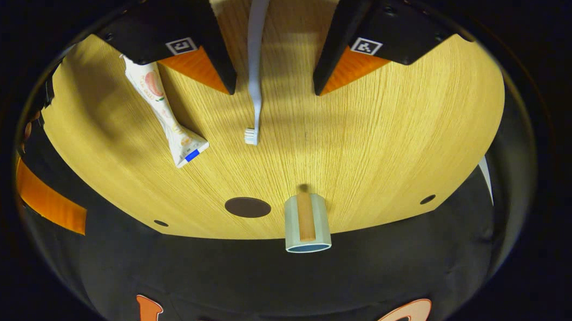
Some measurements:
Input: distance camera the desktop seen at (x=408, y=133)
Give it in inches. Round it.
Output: 7 in
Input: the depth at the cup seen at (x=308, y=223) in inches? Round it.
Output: 8 in
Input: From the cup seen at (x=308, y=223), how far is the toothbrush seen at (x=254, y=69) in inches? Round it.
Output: 8 in
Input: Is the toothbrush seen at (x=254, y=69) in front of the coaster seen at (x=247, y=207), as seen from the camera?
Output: yes
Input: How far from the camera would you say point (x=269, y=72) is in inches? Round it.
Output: 5 in
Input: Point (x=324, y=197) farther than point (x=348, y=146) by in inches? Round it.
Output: 3 in
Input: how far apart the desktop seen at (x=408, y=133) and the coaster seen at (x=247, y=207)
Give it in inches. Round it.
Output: 11 in
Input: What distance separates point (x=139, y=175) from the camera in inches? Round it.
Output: 9 in
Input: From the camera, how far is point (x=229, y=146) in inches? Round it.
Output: 7 in
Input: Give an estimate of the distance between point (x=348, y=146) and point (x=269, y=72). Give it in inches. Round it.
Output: 5 in
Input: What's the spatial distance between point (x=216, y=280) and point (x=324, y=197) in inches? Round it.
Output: 17 in
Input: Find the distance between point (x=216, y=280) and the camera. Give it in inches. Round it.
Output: 14 in
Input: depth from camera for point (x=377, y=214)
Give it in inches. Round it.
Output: 14 in
